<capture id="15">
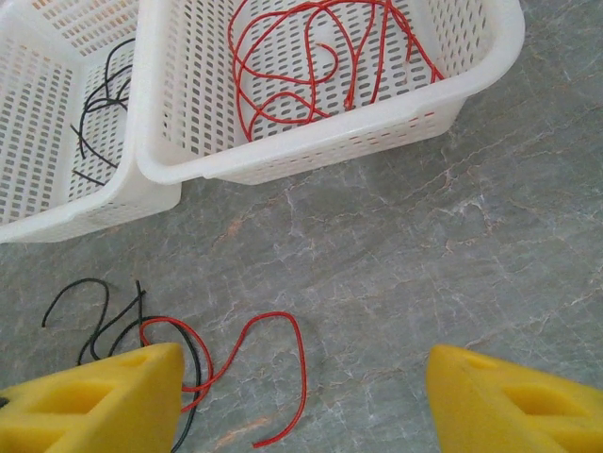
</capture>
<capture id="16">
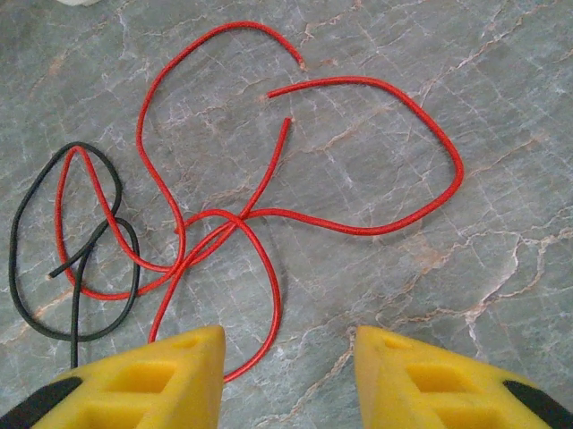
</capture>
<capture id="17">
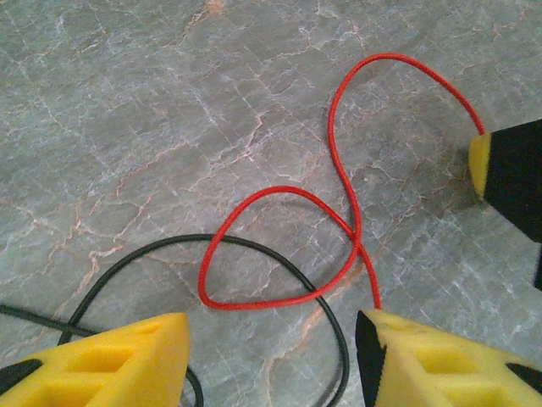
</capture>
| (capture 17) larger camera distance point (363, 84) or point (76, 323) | point (363, 84) |
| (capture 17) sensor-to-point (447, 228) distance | 19 centimeters |
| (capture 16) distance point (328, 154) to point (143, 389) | 13 centimeters |
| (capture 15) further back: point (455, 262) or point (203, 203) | point (203, 203) |
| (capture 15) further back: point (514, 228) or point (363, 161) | point (363, 161) |
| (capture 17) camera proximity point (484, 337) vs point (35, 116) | point (35, 116) |
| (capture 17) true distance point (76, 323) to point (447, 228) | 20 centimeters |
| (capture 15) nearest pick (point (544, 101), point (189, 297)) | point (544, 101) |
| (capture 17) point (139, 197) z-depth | 16 centimeters |
